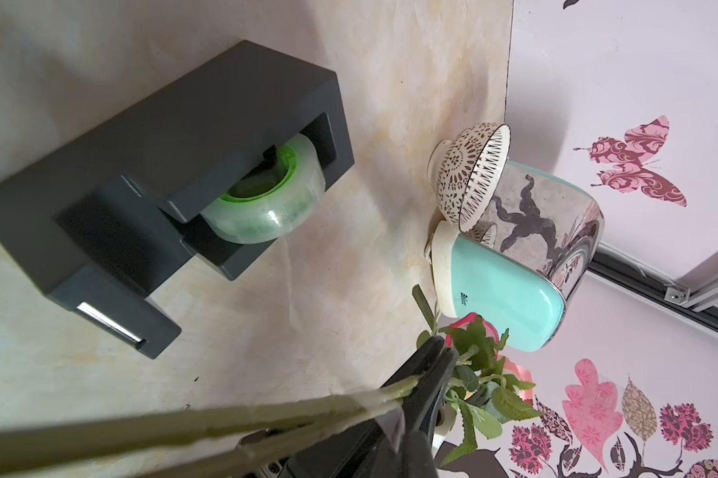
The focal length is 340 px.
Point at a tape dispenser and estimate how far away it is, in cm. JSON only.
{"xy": [158, 169], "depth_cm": 10.8}
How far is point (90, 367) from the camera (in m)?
0.160
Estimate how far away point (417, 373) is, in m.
0.154
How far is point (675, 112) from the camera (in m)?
0.444
